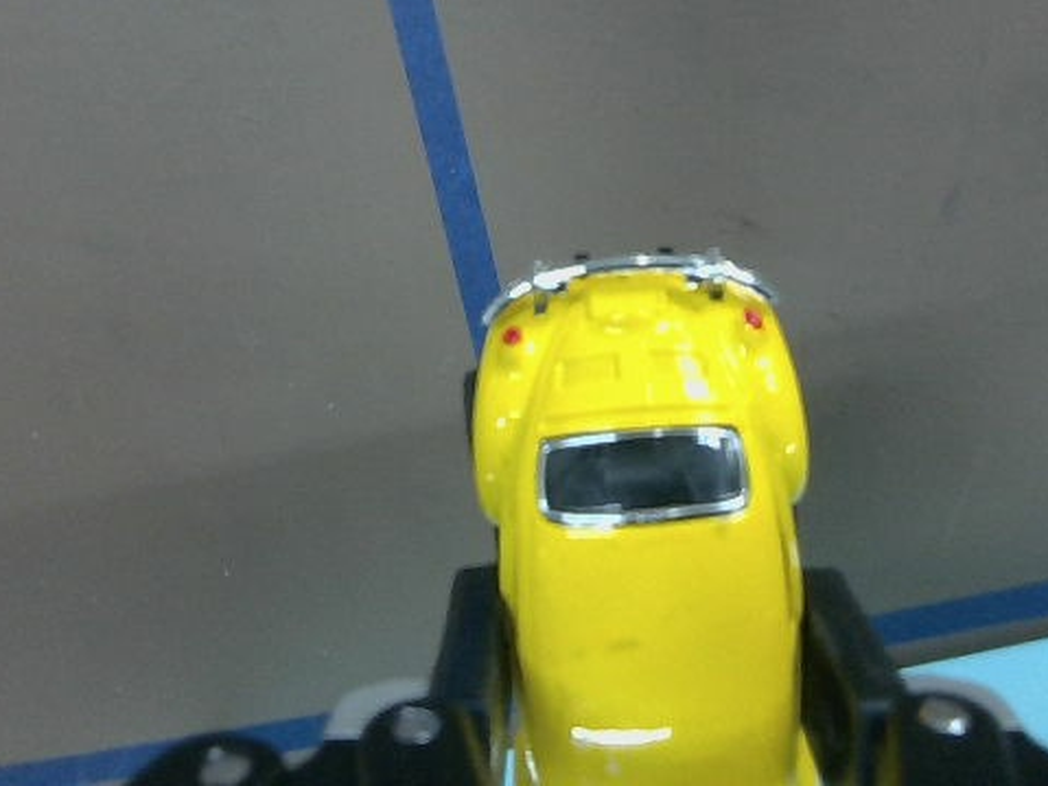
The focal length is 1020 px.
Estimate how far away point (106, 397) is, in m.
0.259
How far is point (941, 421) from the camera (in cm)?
25.3
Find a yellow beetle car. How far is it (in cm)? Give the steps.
Pixel: (639, 423)
Endpoints: (495, 525), (792, 517)
Size in the image = √((792 − 495)² + (525 − 517)²) = 297 px
Actual size ≈ 4.1 cm
Distance = focal length × actual size / size in the image = 1020 × 4.1 / 297 = 14.1 cm
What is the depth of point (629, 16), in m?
0.234
